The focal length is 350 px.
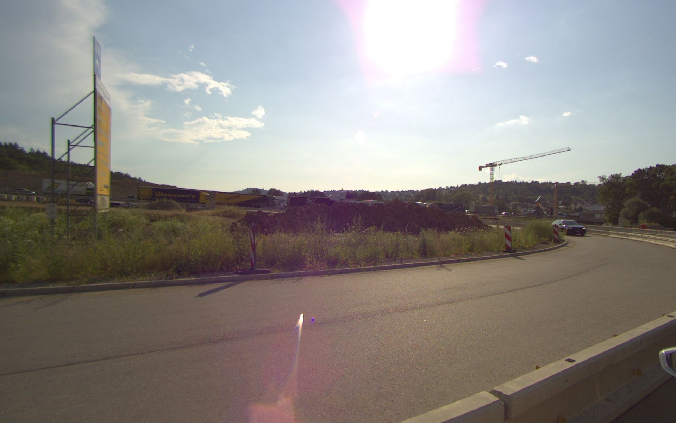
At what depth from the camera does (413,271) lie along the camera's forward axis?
9.71 metres

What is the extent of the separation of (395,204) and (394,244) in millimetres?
14737

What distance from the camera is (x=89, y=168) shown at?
8825mm

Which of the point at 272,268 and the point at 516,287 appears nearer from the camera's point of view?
the point at 516,287

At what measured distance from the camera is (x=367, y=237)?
12.2m

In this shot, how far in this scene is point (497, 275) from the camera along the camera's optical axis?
9.35 m

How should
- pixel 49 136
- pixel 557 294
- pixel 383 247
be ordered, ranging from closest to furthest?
pixel 557 294
pixel 49 136
pixel 383 247

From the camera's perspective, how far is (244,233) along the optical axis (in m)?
9.55

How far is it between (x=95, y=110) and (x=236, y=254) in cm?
516

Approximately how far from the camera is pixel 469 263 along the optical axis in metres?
11.6

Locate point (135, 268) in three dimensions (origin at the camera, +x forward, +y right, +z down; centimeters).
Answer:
(851, -504, 129)

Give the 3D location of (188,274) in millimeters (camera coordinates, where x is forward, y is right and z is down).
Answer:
(7909, -3477, 1323)

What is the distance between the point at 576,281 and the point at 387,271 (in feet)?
15.3

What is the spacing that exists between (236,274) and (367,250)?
202 inches

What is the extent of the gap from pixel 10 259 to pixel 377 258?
9.31 m

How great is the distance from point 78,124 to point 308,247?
688 cm

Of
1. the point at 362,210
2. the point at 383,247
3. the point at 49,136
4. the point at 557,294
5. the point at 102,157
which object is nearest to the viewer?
the point at 557,294

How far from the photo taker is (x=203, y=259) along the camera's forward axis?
8.90 meters

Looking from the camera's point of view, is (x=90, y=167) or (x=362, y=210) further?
(x=362, y=210)

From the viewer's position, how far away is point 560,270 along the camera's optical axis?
10.5 meters

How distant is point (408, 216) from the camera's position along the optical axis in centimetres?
2749

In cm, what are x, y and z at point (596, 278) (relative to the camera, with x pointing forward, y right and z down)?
(894, 660, 160)
